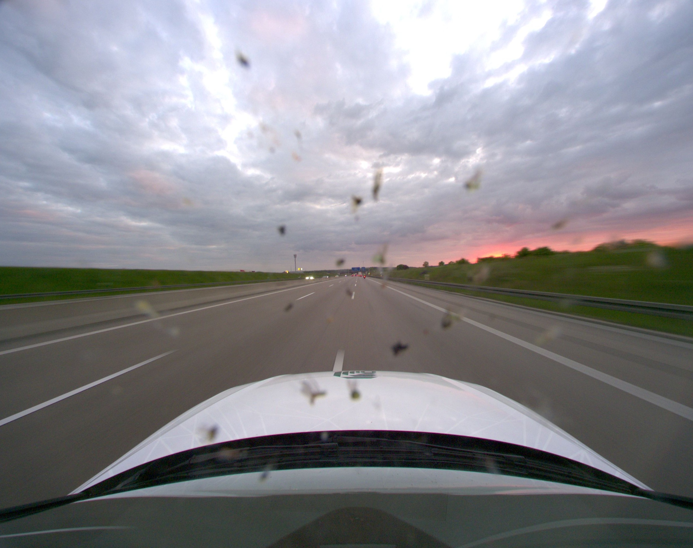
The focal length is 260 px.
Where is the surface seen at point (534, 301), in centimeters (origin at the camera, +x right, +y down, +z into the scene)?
(792, 124, 1119)

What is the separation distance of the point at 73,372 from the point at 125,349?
136cm

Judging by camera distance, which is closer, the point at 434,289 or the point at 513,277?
the point at 513,277

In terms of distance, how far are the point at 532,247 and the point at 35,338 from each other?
77.5 metres

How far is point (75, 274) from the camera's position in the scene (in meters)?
30.3

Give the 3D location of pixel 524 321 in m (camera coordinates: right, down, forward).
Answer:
(5.21, 1.44, 7.80)

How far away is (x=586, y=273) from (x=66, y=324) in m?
19.4

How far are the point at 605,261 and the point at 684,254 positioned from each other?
2959 millimetres

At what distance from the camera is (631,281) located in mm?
9495

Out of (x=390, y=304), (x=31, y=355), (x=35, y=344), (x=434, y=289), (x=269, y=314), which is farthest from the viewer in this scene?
(x=434, y=289)

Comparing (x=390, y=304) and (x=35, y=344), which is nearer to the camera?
(x=35, y=344)

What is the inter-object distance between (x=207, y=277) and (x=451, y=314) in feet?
189

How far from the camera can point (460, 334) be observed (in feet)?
20.2

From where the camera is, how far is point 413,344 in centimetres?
536

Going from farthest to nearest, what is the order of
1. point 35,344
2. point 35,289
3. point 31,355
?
point 35,289
point 35,344
point 31,355

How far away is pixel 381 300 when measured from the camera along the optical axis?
14.3m

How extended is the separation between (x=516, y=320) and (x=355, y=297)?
9980mm

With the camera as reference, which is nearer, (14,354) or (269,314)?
(14,354)

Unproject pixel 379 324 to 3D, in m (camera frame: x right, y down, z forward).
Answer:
(0.84, 1.51, 7.67)

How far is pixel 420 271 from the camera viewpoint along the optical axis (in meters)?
45.6

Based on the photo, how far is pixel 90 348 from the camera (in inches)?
219

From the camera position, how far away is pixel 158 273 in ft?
143

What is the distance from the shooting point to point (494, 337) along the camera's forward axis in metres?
5.90
